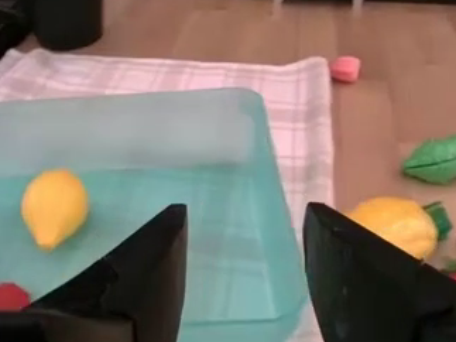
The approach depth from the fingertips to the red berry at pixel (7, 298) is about 11.5 centimeters.
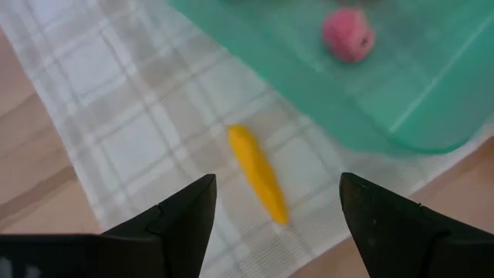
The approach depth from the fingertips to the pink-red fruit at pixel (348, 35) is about 6.3 centimeters.
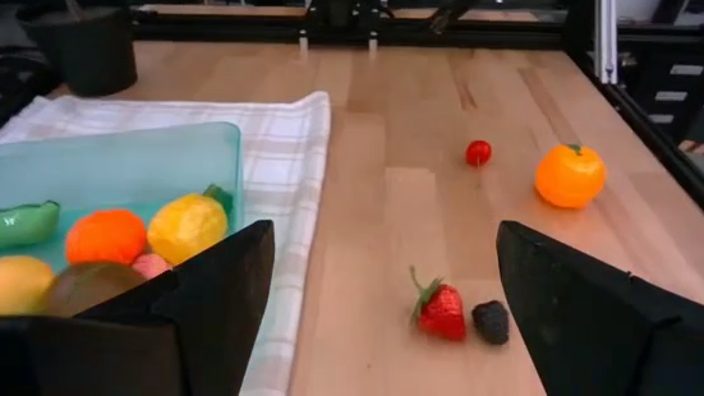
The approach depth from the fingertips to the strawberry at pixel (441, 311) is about 11.7 centimeters.
